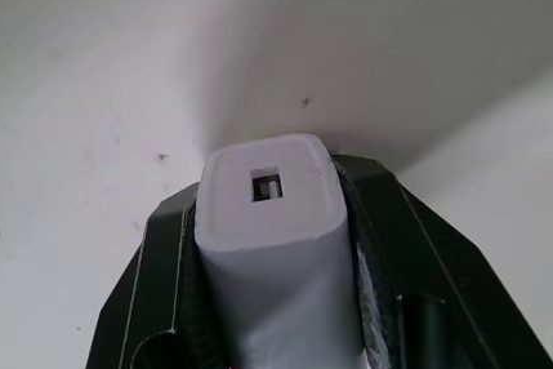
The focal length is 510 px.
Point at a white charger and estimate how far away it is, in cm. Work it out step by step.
Position in the image: (270, 218)
Edges: (214, 294), (352, 276)
Size in the image = √((352 − 214)² + (294 − 276)²) = 139 px
True size ≈ 2.1 cm
Distance from the camera = focal length × true size ÷ size in the image = 510 × 2.1 ÷ 139 = 7.7 cm
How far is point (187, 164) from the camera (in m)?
0.105
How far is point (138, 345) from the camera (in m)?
0.062
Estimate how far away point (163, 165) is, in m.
0.106
